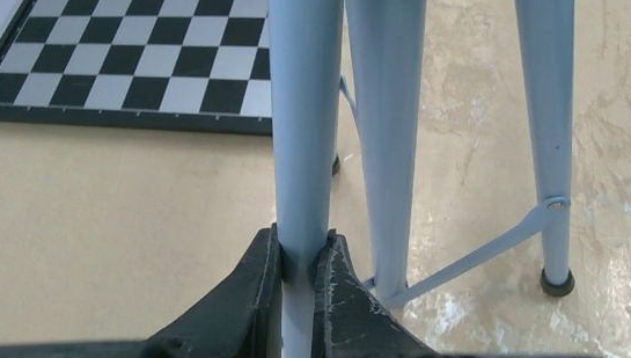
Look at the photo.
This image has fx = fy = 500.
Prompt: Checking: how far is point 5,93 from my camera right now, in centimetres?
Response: roughly 45.2 cm

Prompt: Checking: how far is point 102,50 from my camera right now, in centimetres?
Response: roughly 45.8 cm

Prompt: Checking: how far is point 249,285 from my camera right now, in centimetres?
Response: roughly 10.1 cm

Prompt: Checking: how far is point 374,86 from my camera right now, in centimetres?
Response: roughly 13.9 cm

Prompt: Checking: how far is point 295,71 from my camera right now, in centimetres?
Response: roughly 10.2 cm

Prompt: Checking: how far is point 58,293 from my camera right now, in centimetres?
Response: roughly 37.6 cm

